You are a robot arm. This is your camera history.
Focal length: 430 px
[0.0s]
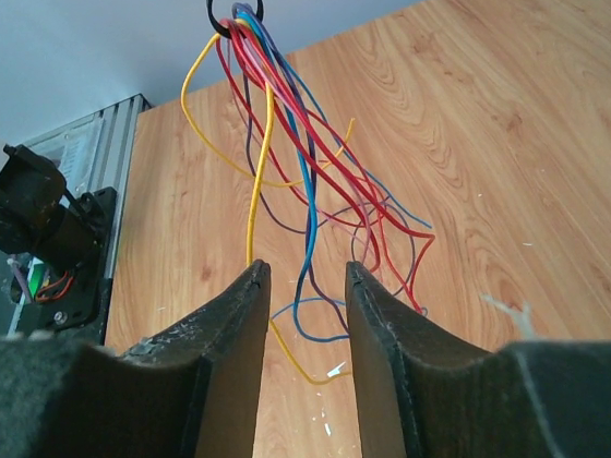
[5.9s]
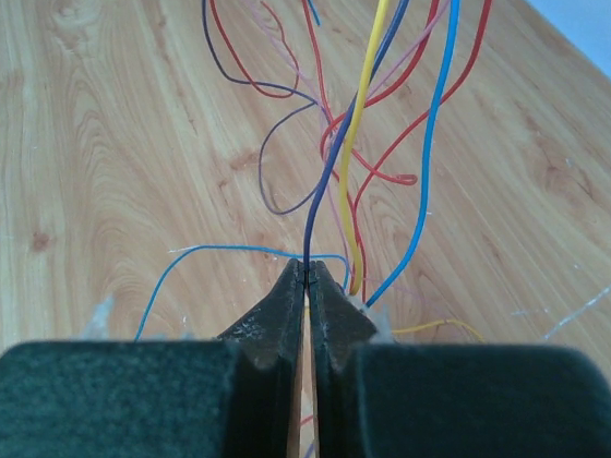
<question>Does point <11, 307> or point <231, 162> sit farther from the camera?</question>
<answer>point <231, 162></answer>
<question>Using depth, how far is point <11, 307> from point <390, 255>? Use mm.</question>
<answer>Approximately 272 mm.</answer>
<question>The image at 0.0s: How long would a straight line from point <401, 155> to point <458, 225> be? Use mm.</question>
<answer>It's about 108 mm.</answer>
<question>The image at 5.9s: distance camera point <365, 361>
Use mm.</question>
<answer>Roughly 39 mm.</answer>
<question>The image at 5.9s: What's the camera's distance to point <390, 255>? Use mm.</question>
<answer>Close to 334 mm.</answer>
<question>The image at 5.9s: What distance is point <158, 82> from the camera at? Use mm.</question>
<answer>407 mm or so.</answer>
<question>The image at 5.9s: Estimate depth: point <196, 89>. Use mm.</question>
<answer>Close to 406 mm.</answer>
